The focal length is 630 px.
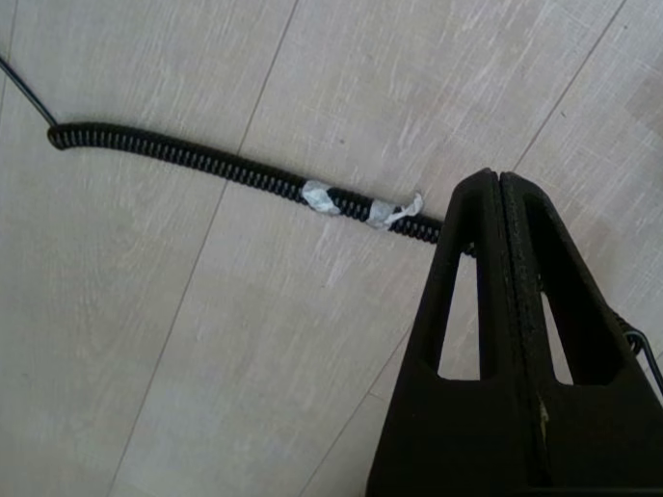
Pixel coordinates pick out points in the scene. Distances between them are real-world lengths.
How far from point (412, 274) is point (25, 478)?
616 millimetres

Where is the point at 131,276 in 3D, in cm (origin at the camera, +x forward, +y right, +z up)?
(63.2, -18.4, -2.6)

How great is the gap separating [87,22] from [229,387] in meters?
0.365

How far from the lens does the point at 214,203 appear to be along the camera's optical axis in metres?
0.559

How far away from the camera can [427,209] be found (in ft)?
1.649

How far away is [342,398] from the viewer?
2.093 feet

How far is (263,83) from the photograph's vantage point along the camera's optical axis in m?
0.491

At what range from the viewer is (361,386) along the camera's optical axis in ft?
2.048

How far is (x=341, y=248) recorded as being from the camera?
54.2 cm

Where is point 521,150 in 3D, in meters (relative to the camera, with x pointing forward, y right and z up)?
(0.457, 0.144, 0.074)

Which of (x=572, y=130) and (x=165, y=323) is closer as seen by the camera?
(x=572, y=130)

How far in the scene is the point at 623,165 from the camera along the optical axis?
17.40 inches

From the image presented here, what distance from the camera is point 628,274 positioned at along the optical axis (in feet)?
1.589

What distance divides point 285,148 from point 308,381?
0.804ft

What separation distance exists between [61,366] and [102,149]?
28.2 centimetres

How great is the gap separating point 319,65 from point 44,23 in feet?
0.730

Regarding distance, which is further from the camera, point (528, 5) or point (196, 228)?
point (196, 228)

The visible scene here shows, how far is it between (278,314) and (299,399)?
4.12 inches

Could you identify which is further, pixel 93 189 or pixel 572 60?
pixel 93 189

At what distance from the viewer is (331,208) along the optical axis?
508mm

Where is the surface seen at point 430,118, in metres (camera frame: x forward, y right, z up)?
(0.463, 0.074, 0.097)
